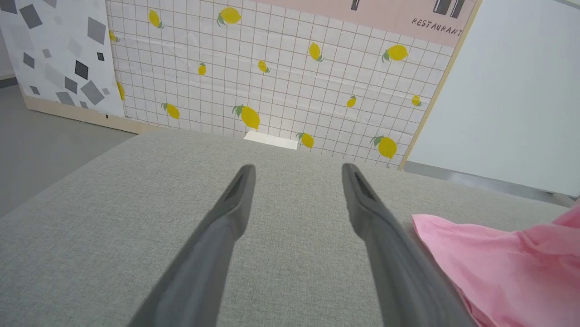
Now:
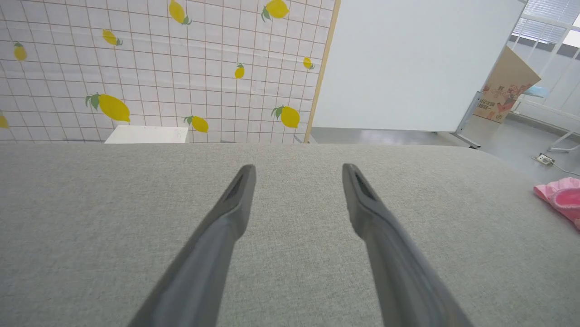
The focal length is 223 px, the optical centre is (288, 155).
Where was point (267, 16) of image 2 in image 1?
[387, 58]
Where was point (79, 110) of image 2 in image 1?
[226, 115]
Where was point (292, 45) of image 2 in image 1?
[404, 84]
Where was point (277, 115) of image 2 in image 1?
[375, 143]
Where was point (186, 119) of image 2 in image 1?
[298, 134]
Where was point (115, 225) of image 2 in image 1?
[302, 195]
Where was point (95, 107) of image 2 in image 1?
[237, 114]
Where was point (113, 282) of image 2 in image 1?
[311, 226]
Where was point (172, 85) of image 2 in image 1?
[296, 106]
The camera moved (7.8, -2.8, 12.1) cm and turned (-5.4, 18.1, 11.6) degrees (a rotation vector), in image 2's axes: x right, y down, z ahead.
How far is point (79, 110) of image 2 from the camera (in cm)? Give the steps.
In image 1: (226, 115)
Lens distortion: too large to triangulate
Depth ≈ 67.1 cm
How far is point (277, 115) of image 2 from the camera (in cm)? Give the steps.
In image 1: (375, 143)
Lens distortion: small
Without the rotation = (375, 143) rotated by (5.4, -18.1, -11.6) degrees = (296, 114)
Shift in x = 296 − 277 = 19 px
Pixels from centre = 296 − 288 = 8 px
Depth = (focal length × move right − pixels from centre × move ahead) ÷ shift = (223 × 7.8 − 8 × 12.1) ÷ 19 = (1739.4 − 96.8) ÷ 19 = 1642.6 ÷ 19 = 86.5 cm
